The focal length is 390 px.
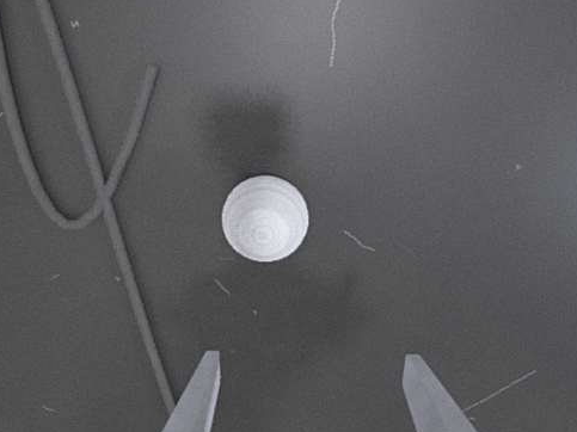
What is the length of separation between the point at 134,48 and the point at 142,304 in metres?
0.144

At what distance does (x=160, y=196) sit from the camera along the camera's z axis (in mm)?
213

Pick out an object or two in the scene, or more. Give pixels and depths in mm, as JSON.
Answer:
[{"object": "ball", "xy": [264, 218], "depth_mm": 173}]

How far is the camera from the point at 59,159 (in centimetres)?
20.5

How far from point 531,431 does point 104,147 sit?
0.338 m

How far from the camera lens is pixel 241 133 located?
0.201 m

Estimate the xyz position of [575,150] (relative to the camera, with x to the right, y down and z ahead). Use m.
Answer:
(0.151, -0.034, 0.205)

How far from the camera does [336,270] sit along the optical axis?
0.230 meters

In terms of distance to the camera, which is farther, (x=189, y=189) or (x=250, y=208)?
(x=189, y=189)

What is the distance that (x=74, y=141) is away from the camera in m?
0.202

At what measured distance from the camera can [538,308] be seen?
24.0 centimetres

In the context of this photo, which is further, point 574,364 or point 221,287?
point 574,364

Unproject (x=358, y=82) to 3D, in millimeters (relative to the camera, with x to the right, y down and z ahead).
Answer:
(35, -66, 192)

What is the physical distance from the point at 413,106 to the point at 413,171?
1.33 inches

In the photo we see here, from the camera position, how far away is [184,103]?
0.195 m

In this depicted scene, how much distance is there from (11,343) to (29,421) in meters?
0.068

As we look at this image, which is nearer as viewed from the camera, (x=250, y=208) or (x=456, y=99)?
(x=250, y=208)

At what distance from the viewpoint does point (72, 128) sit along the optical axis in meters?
0.199
